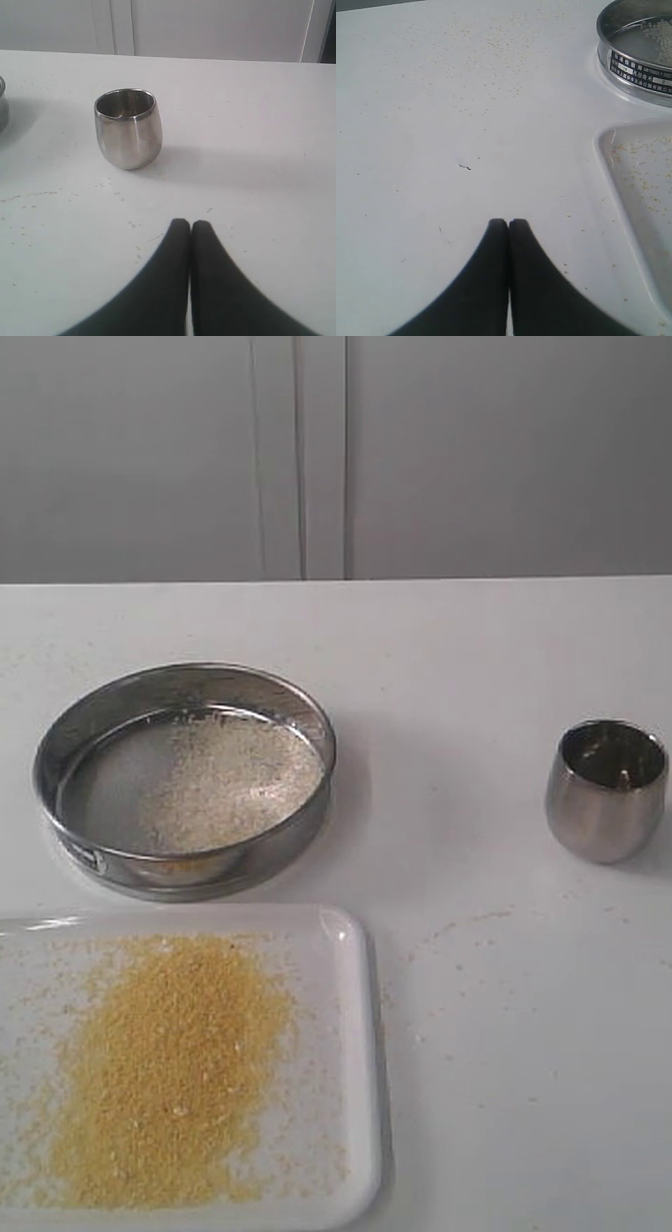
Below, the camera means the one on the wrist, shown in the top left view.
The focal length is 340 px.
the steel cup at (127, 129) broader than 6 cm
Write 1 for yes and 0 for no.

1

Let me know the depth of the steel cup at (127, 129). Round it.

0.36 m

